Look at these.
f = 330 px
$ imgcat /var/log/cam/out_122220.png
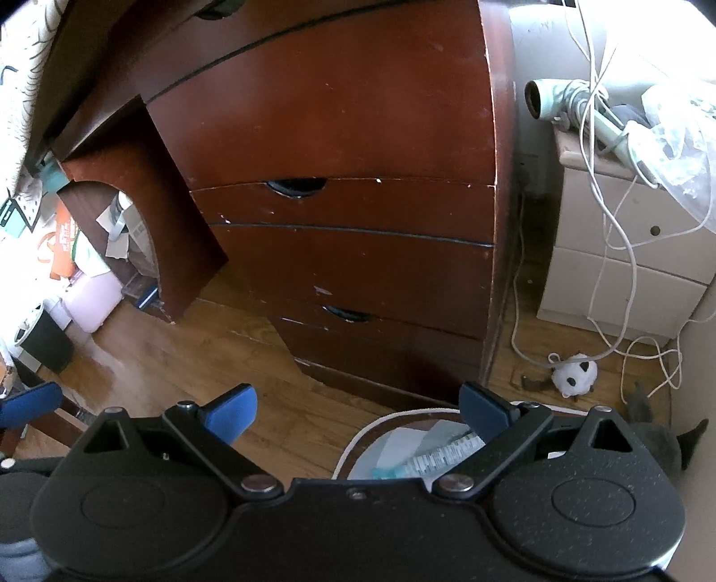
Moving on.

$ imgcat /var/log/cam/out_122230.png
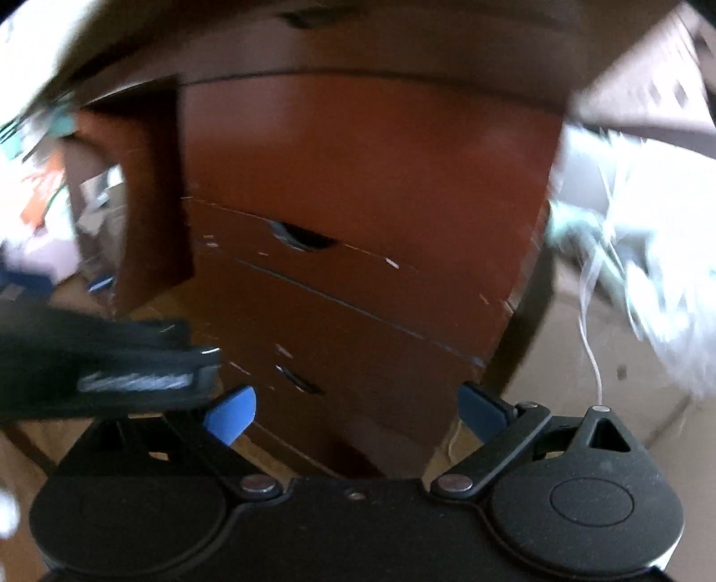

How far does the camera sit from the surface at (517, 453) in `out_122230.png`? 6.8 centimetres
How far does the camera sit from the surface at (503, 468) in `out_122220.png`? 6.2 centimetres
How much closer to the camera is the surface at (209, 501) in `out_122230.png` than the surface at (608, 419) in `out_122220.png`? 2.4 centimetres
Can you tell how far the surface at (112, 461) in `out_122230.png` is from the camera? 5.3 centimetres
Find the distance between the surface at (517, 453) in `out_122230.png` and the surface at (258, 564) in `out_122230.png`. 6.0 centimetres
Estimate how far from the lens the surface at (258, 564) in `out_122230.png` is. 3.7 centimetres
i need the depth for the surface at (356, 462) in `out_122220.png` 49.7 centimetres
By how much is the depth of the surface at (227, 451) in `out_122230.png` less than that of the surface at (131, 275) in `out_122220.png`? 93.8 centimetres
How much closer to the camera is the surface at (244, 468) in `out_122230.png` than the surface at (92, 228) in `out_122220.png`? 75.7 centimetres
